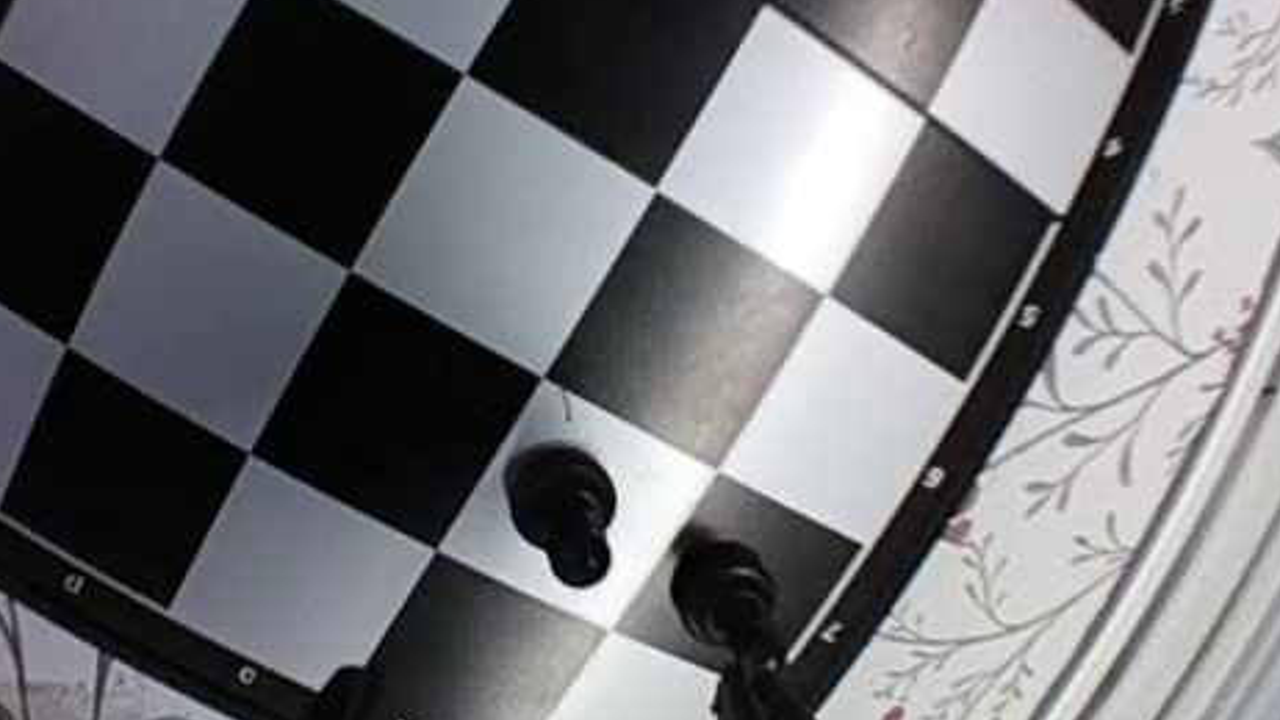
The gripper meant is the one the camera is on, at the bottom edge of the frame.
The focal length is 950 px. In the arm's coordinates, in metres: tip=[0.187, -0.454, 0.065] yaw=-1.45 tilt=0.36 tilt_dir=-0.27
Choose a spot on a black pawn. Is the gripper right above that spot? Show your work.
Black pawn: pixel (558, 491)
Where the gripper would land: (517, 543)
Gap right in the image ~ 0.006 m
Gap up in the image ~ 0.009 m
Image right, in the arm's axes = (cos(yaw), sin(yaw)) = (cos(-1.45), sin(-1.45)) = (0.121, -0.993)
Image up, in the arm's axes = (-sin(yaw), cos(yaw)) = (0.993, 0.121)
Move = gap right * image right + gap up * image up = 0.006 * (0.121, -0.993) + 0.009 * (0.993, 0.121) = (0.010, -0.005) m
New position = tip + move = (0.187, -0.454) + (0.010, -0.005) = (0.197, -0.459) m
Length of the move = sqrt(0.010**2 + (-0.005)**2) = 0.011 m
Lined up (within 0.02 m)? 0.011 < 0.02, so yes
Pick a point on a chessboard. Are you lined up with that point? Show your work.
Chessboard: pixel (306, 48)
Where the gripper would land: (517, 543)
Gap right in the image ~ -0.028 m
Gap up in the image ~ 0.073 m
Image right, in the arm's axes = (cos(yaw), sin(yaw)) = (cos(-1.45), sin(-1.45)) = (0.121, -0.993)
Image up, in the arm's axes = (-sin(yaw), cos(yaw)) = (0.993, 0.121)
Move = gap right * image right + gap up * image up = -0.028 * (0.121, -0.993) + 0.073 * (0.993, 0.121) = (0.069, 0.037) m
New position = tip + move = (0.187, -0.454) + (0.069, 0.037) = (0.256, -0.417) m
Length of the move = sqrt(0.069**2 + 0.037**2) = 0.078 m
Lined up (within 0.02 m)? 0.078 >= 0.02, so no
